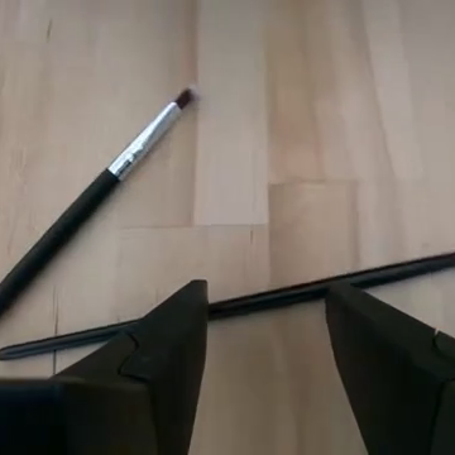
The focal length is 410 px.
### Quick one: in the image, is the silver ferrule right of the thin paintbrush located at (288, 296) or left of it?
Left

### The thin paintbrush is the goal: which vertical direction on screen gets the silver ferrule there?
Down

### Would 0.024 m of travel straight ahead put the fingertips further forward than the silver ferrule? (Y/N)
N

